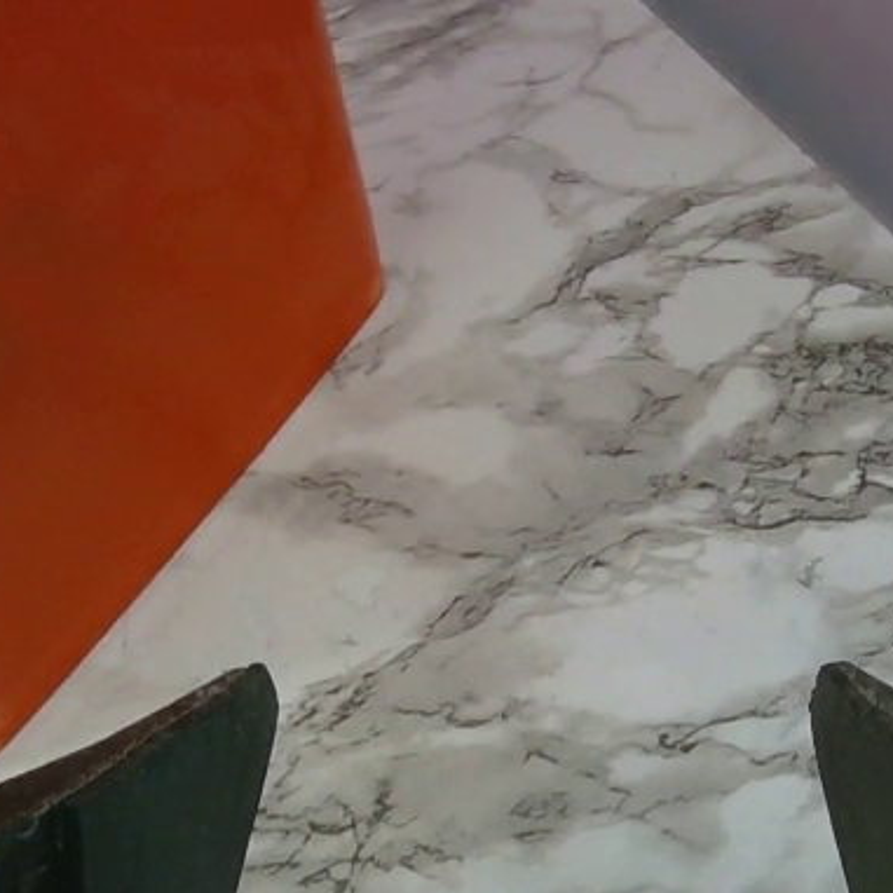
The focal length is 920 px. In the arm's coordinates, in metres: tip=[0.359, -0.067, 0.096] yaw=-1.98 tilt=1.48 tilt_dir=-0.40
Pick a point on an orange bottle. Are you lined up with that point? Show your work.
Orange bottle: at (94, 235)
Spot straight below the gripper: (582, 850)
Offset right in the picture ≈ -0.104 m
Offset up in the picture ≈ 0.116 m
Picture right, in the arm's axes = (cos(yaw), sin(yaw)) = (cos(-1.98), sin(-1.98)) = (-0.398, -0.917)
Picture up, in the arm's axes = (-sin(yaw), cos(yaw)) = (0.917, -0.398)
Move = offset right × picture right + offset up × picture up = -0.104 × (-0.398, -0.917) + 0.116 × (0.917, -0.398) = (0.148, 0.049) m
New position = tip + move = (0.359, -0.067) + (0.148, 0.049) = (0.507, -0.018) m
Length of the move = √(0.148² + 0.049²) = 0.156 m
Lined up (within 0.02 m)? 0.156 ≥ 0.02, so no
